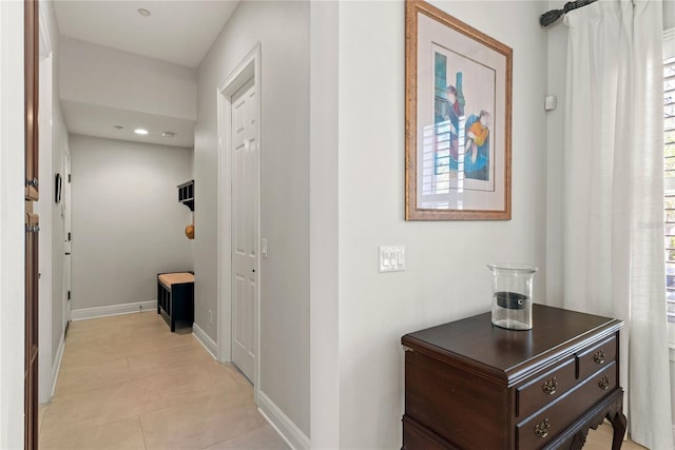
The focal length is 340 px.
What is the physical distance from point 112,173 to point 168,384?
3.38 meters

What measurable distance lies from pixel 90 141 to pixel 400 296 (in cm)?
495

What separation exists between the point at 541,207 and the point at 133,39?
388 centimetres

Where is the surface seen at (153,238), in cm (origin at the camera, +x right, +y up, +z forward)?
(-272, -20, 508)

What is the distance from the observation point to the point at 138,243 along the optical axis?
4.98 m

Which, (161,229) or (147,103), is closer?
(147,103)

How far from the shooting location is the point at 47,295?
239 centimetres

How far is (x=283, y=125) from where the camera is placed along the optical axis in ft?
6.86

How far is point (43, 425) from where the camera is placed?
7.04 feet

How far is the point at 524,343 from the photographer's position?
141 centimetres

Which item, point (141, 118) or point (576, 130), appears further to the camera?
point (141, 118)

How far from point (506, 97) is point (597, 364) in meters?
1.51

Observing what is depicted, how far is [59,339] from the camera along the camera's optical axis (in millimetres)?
3154

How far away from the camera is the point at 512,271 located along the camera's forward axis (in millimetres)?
1587

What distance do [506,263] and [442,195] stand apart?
72 cm

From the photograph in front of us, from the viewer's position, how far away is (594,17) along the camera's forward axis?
6.96 feet

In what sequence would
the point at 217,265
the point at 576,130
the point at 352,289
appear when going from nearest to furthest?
the point at 352,289 < the point at 576,130 < the point at 217,265

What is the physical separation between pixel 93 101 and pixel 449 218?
3.56 m

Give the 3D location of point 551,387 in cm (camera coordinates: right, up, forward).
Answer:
(83, -63, 134)

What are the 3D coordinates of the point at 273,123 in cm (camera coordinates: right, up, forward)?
(-41, 65, 220)

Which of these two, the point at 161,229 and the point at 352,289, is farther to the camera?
the point at 161,229

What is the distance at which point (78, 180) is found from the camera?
457 cm

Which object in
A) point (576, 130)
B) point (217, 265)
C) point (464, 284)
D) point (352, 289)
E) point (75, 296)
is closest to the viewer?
point (352, 289)
